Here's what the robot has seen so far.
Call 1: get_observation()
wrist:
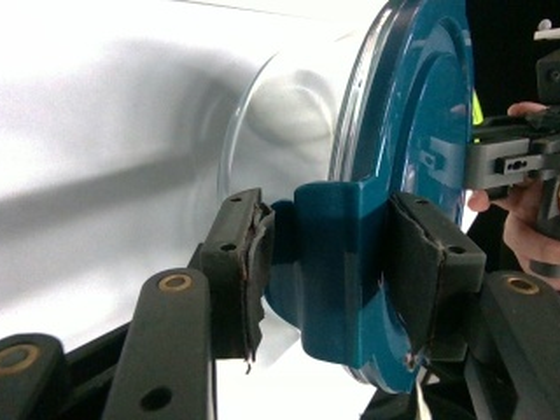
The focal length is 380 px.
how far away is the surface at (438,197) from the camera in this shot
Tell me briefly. Roughly 0.190 m from the viewpoint.
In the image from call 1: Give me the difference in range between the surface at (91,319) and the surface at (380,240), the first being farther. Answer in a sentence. That's about 0.028 m.
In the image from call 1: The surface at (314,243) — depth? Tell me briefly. Estimated at 0.097 m.
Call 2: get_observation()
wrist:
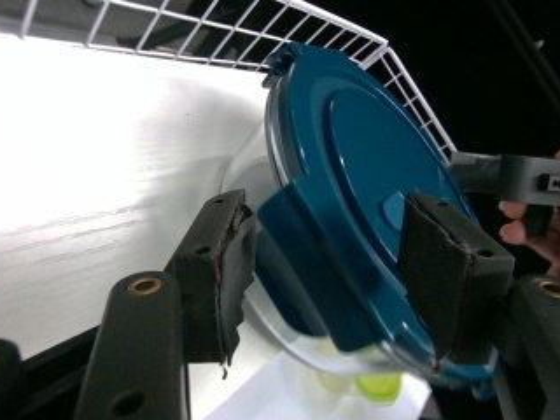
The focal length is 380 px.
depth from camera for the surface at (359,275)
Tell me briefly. Looks like 0.121 m.
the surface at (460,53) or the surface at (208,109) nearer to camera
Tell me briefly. Closer: the surface at (208,109)
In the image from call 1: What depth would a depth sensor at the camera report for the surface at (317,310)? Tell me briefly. 0.100 m, roughly.
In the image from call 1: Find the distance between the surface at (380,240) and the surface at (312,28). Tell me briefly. Approximately 0.232 m.
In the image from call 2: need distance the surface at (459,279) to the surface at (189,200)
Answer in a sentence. My estimate is 0.125 m.
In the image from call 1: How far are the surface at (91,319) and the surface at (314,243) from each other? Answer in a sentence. I'd say 0.084 m.
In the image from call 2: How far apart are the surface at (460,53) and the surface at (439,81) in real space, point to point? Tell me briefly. Looks like 0.086 m.
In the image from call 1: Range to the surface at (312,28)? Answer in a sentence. I'd estimate 0.283 m.
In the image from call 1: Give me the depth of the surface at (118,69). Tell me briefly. Roughly 0.156 m.
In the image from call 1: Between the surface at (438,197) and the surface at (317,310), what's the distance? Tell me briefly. Somewhere around 0.119 m.
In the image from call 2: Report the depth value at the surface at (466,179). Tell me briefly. Somewhere near 0.234 m.
